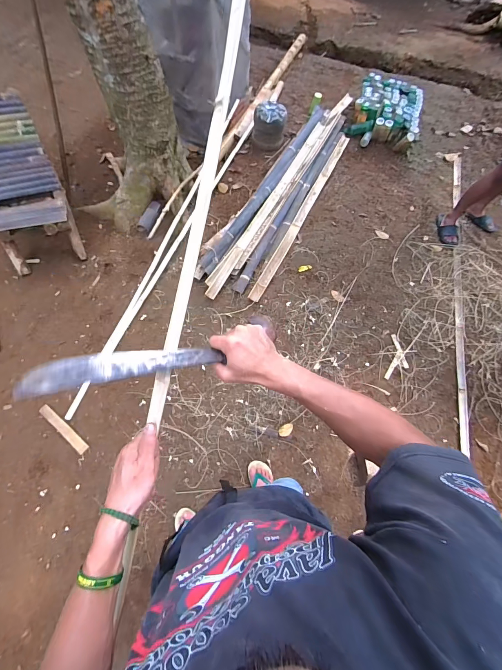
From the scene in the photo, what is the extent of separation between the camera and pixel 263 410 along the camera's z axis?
1.55 metres

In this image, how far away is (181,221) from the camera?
80.43 inches

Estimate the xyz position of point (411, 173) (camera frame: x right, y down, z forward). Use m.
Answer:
(1.240, -1.249, 2.423)

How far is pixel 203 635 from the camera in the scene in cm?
25.9

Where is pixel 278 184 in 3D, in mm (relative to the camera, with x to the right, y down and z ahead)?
(187, -1024, 2125)

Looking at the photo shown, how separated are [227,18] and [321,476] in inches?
103.82

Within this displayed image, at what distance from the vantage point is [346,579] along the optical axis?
0.24 metres

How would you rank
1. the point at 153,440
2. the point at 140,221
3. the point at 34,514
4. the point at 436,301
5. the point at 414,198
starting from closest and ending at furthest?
the point at 153,440
the point at 34,514
the point at 436,301
the point at 140,221
the point at 414,198

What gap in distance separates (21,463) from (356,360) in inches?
67.09

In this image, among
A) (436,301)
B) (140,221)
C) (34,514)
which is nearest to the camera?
(34,514)

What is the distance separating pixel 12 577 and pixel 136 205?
2.01 metres

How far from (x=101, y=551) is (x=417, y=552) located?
353 mm

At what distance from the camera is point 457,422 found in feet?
5.09

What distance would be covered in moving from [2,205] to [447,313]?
2.62m

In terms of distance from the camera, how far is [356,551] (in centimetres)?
27.0

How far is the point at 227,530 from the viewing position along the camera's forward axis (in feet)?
1.45

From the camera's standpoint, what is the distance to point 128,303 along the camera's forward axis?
1.82m

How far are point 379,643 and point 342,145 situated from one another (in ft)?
9.32

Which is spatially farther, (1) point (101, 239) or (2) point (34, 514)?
(1) point (101, 239)

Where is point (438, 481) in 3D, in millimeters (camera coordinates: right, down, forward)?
(193, 151, 323)

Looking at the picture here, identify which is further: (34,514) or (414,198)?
(414,198)

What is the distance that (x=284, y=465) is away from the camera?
1.45 meters

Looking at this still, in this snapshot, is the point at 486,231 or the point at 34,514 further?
the point at 486,231
